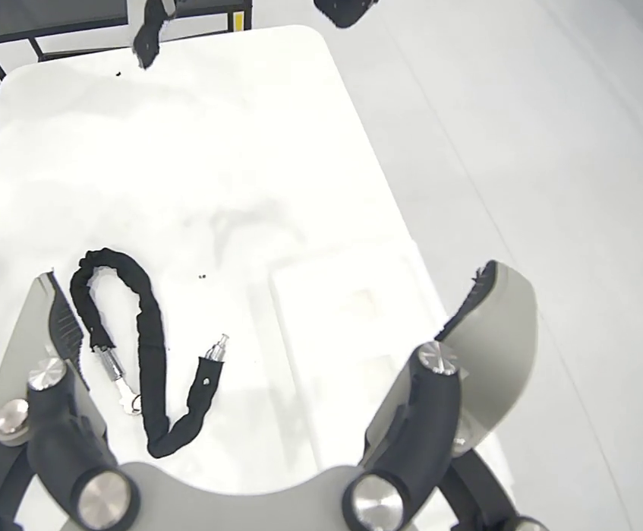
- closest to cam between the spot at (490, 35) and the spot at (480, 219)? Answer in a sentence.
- Measured from the camera, the closer of the spot at (490, 35) and the spot at (480, 219) is the spot at (480, 219).
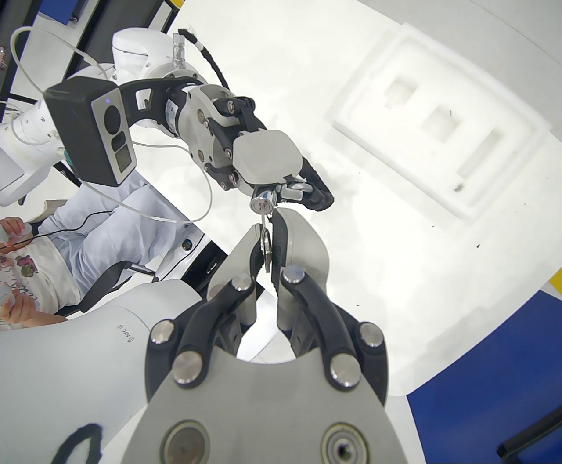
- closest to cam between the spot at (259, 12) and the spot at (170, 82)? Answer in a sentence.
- Measured from the camera, the closer of the spot at (259, 12) and the spot at (170, 82) is the spot at (170, 82).
